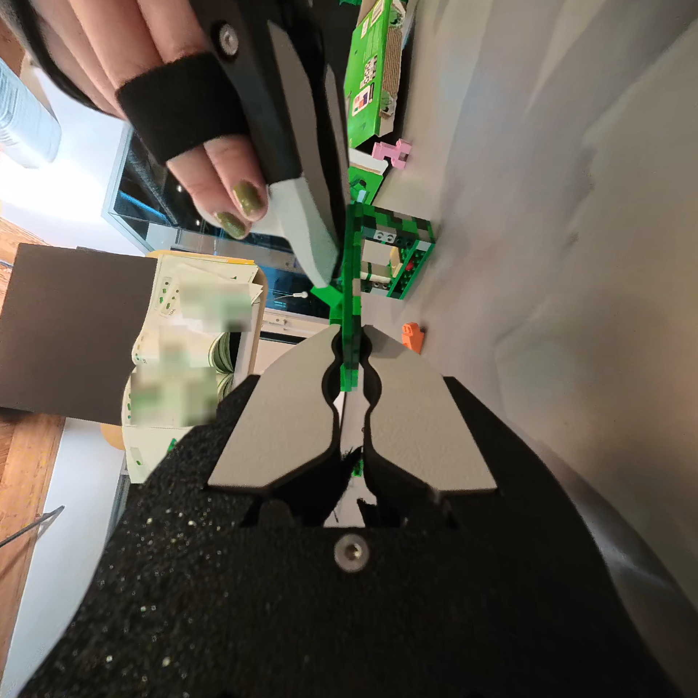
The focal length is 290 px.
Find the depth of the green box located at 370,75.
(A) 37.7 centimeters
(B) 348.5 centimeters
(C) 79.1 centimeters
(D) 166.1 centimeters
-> A
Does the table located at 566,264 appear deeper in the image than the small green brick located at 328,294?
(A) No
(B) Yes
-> A
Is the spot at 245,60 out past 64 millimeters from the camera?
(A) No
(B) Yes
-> B
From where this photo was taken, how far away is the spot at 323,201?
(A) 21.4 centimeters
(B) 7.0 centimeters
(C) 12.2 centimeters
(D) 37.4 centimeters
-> C
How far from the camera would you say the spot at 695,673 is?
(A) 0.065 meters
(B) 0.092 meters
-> A
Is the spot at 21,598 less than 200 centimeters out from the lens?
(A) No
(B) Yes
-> A
